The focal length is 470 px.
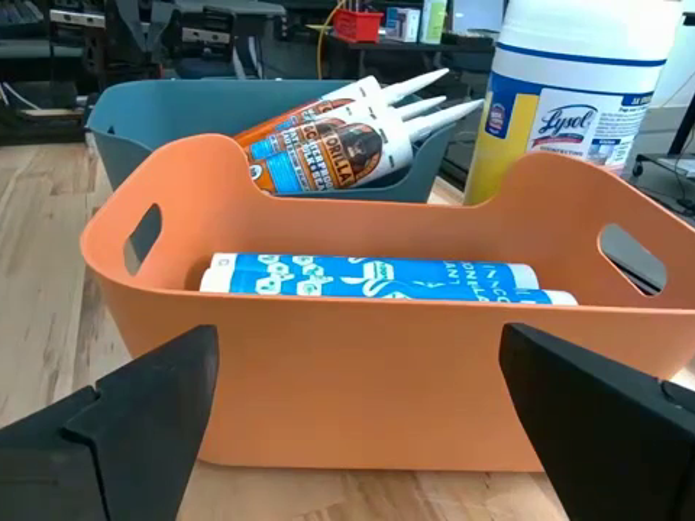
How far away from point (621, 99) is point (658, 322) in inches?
8.10

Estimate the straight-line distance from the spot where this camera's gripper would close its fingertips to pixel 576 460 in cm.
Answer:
4.7

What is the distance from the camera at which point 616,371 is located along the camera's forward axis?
8.1 cm

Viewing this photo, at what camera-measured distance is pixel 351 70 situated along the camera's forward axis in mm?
2941

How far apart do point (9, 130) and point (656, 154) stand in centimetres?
419.2

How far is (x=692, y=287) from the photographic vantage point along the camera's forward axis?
234 millimetres

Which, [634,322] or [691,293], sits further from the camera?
[691,293]

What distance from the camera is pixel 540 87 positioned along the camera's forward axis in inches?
13.15

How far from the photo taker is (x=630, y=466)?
72 mm

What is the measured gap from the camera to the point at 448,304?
0.560ft

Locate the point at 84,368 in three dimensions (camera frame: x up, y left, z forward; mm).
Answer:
(-67, 164, 282)

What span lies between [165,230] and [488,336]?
7.97 inches

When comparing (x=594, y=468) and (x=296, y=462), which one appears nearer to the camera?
(x=594, y=468)

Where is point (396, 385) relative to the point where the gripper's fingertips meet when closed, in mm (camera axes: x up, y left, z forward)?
(-33, -16, 89)

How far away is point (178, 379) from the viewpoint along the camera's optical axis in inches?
3.17

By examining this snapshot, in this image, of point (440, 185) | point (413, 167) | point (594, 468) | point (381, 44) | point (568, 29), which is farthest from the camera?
point (381, 44)

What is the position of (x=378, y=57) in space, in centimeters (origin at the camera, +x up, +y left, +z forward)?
(128.3, -19.1, 298.4)

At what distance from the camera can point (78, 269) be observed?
0.380 m

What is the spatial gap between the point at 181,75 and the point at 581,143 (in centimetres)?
40.8

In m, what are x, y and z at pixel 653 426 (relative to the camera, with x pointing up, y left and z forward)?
(-0.023, -0.042, 0.067)

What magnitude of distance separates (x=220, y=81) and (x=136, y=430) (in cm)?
44.9

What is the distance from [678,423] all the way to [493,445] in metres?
0.181

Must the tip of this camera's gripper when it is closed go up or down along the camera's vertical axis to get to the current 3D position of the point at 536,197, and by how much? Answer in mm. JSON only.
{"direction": "up", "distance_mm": 64}

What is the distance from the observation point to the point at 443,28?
9.766ft

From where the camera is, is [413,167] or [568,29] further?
[413,167]

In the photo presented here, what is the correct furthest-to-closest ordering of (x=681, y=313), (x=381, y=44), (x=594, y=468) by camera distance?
(x=381, y=44) > (x=681, y=313) > (x=594, y=468)

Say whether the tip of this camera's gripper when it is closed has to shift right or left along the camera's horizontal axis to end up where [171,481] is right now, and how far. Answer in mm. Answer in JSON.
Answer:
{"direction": "left", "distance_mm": 35}
